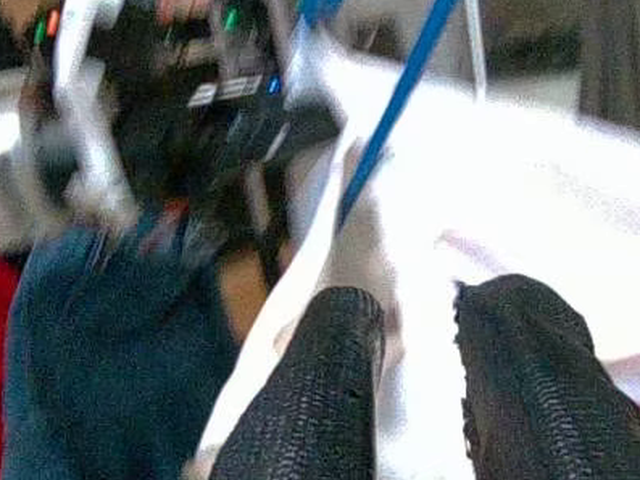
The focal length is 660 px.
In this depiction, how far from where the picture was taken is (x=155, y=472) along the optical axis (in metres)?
0.900

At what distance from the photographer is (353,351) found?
7.5cm

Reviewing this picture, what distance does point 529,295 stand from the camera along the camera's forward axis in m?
0.088

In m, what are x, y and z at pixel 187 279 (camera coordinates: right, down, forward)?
(-0.179, 0.054, 0.898)

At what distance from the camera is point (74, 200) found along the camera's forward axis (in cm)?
28.6

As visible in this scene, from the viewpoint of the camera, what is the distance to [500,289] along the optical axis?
3.62 inches

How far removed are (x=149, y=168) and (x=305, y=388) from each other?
0.222 m

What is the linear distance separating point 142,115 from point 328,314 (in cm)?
21.4

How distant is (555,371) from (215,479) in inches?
1.46

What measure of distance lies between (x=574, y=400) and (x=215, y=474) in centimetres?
3.7

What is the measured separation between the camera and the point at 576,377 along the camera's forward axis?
6.7 cm

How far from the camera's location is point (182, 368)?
0.921 metres

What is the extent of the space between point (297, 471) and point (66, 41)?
0.756 feet

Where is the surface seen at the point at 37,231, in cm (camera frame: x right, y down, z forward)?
(-12.4, -0.4, 29.6)

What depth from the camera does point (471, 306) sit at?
0.304 ft

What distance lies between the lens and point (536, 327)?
79 millimetres

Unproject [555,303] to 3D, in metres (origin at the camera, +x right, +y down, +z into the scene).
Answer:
(0.032, 0.009, 0.086)
